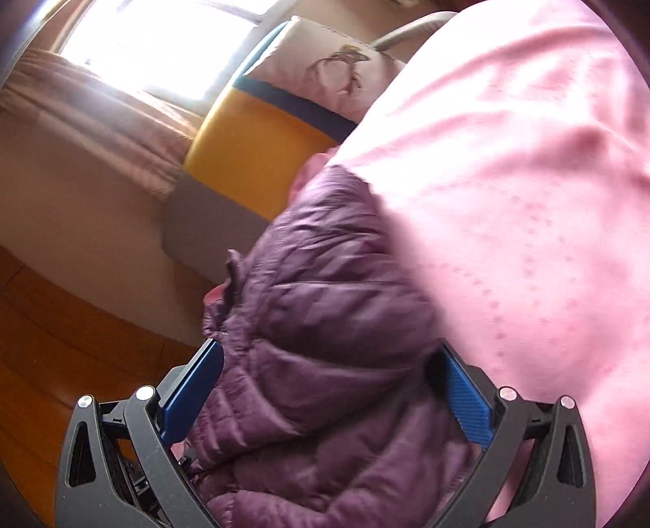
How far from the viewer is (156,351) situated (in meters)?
1.28

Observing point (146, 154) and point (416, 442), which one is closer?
point (416, 442)

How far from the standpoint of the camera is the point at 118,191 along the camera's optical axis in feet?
2.97

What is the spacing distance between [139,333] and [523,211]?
5.995 feet

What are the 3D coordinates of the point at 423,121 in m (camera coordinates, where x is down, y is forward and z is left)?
(-0.136, 0.184, -0.089)

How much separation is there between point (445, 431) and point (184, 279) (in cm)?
145.8

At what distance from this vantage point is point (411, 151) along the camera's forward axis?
0.19 m

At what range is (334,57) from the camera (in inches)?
22.66

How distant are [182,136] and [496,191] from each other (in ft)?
3.76

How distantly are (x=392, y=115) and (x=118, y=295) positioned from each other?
1728mm

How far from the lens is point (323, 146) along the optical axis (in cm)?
81.6

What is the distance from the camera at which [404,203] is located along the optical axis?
182 millimetres

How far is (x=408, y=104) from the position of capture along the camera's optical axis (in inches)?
8.26

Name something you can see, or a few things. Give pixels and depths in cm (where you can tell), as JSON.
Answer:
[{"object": "pink sheet", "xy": [508, 163], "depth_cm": 11.0}, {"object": "jacket", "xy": [325, 325]}]

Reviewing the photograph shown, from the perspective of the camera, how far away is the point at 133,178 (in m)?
0.84

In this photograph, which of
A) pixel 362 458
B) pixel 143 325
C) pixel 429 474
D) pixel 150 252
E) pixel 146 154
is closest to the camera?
pixel 429 474

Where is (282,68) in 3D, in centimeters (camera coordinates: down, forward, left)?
(-65.6, 59.9, 13.8)

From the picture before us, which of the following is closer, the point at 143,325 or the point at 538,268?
the point at 538,268
